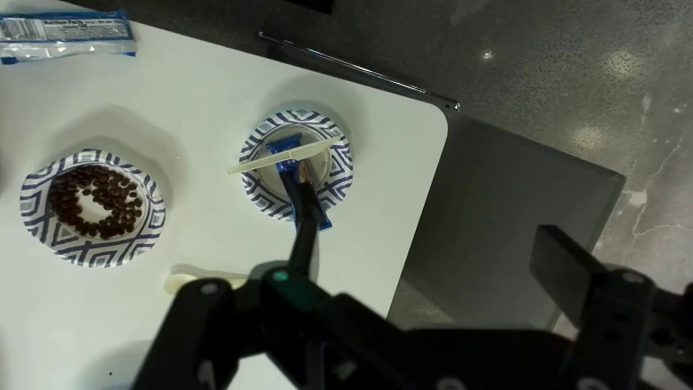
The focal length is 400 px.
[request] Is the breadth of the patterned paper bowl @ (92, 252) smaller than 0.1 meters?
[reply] No
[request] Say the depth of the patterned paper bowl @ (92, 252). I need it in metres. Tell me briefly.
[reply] 0.497 meters.
